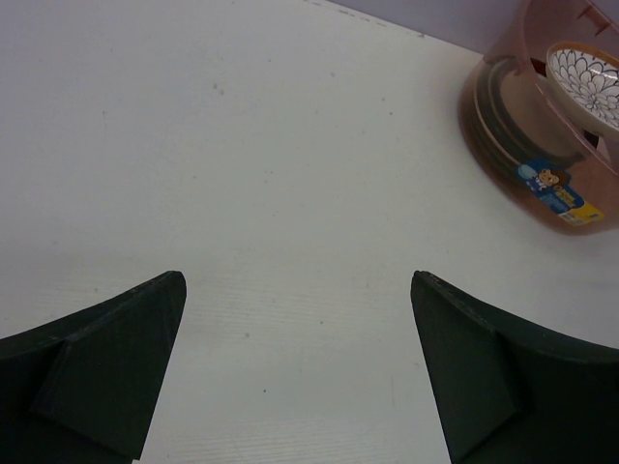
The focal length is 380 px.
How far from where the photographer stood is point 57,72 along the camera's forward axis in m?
0.414

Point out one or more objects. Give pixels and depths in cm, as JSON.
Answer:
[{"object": "plastic bin", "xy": [486, 120], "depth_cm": 57.7}]

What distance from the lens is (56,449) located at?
0.078m

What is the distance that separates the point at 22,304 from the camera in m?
0.332

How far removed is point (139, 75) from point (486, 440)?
493 mm

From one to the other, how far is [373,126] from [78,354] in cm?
52.8

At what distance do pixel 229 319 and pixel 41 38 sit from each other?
38.0 centimetres

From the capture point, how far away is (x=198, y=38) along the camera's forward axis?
1.628ft

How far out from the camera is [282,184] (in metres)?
0.468

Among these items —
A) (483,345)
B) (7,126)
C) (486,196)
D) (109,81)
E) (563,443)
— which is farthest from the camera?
(486,196)

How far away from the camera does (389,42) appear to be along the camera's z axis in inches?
24.88

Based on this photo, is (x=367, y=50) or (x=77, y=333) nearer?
(x=77, y=333)

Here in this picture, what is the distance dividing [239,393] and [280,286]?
0.117 metres

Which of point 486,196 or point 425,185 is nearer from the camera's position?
point 425,185

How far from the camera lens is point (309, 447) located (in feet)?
1.232

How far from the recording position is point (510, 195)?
23.91 inches

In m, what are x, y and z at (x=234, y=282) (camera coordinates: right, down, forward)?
(-0.083, 0.049, 0.406)

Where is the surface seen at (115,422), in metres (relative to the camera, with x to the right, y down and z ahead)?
(-0.051, 0.049, 0.098)
